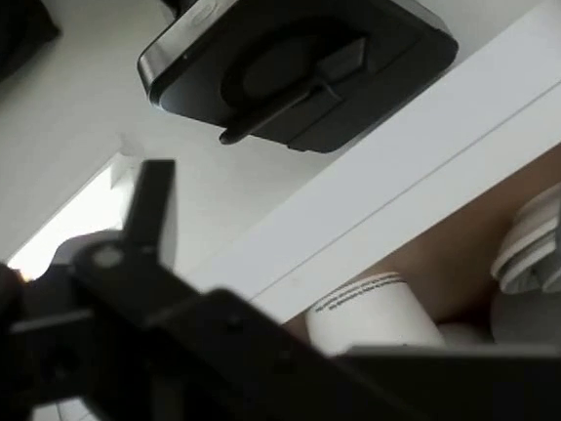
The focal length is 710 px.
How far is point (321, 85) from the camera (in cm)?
57.2
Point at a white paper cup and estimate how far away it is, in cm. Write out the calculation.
Pixel: (368, 315)
Edges: (306, 317), (423, 309)
Apparent size = √((423 − 306)² + (317 − 309)²) = 117 px
Physical size ≈ 5.2 cm
Depth = focal length × physical size / apparent size = 710 × 5.2 / 117 = 31.6 cm
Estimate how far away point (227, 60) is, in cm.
51.7
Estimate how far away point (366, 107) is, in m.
0.65
